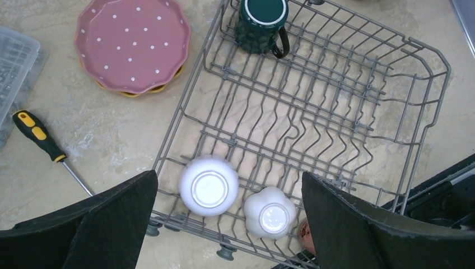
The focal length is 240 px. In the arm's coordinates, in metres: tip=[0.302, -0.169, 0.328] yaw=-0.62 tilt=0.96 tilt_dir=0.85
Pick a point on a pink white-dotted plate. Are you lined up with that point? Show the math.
Pink white-dotted plate: pixel (133, 44)
Going straight down, the gripper lands at: (213, 168)
Error right in the picture: about -0.145 m
Error up in the picture: about 0.216 m
Picture right, in the arm's axes = (cos(yaw), sin(yaw)) = (cos(-0.62), sin(-0.62)) = (0.814, -0.581)
Picture up, in the arm's axes = (-sin(yaw), cos(yaw)) = (0.581, 0.814)
Move = error right * picture right + error up * picture up = -0.145 * (0.814, -0.581) + 0.216 * (0.581, 0.814) = (0.007, 0.260) m
Goal = tip + move = (0.302, -0.169) + (0.007, 0.260) = (0.309, 0.091) m
Distance to move = sqrt(0.007^2 + 0.260^2) = 0.260 m
Lined up (within 0.02 m)? 0.260 >= 0.02, so no
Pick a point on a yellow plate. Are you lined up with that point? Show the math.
Yellow plate: pixel (131, 92)
Going straight down, the gripper lands at: (213, 168)
Error right in the picture: about -0.141 m
Error up in the picture: about 0.128 m
Picture right, in the arm's axes = (cos(yaw), sin(yaw)) = (cos(-0.62), sin(-0.62)) = (0.814, -0.581)
Picture up, in the arm's axes = (-sin(yaw), cos(yaw)) = (0.581, 0.814)
Move = error right * picture right + error up * picture up = -0.141 * (0.814, -0.581) + 0.128 * (0.581, 0.814) = (-0.040, 0.186) m
Goal = tip + move = (0.302, -0.169) + (-0.040, 0.186) = (0.262, 0.017) m
Distance to move = sqrt((-0.040)^2 + 0.186^2) = 0.190 m
Lined up (within 0.02 m)? 0.190 >= 0.02, so no
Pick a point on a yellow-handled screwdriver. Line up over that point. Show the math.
Yellow-handled screwdriver: pixel (42, 140)
Going straight down, the gripper lands at: (213, 168)
Error right in the picture: about -0.284 m
Error up in the picture: about 0.044 m
Picture right, in the arm's axes = (cos(yaw), sin(yaw)) = (cos(-0.62), sin(-0.62)) = (0.814, -0.581)
Picture up, in the arm's axes = (-sin(yaw), cos(yaw)) = (0.581, 0.814)
Move = error right * picture right + error up * picture up = -0.284 * (0.814, -0.581) + 0.044 * (0.581, 0.814) = (-0.206, 0.201) m
Goal = tip + move = (0.302, -0.169) + (-0.206, 0.201) = (0.096, 0.032) m
Distance to move = sqrt((-0.206)^2 + 0.201^2) = 0.288 m
Lined up before the move (within 0.02 m)? 0.288 >= 0.02, so no
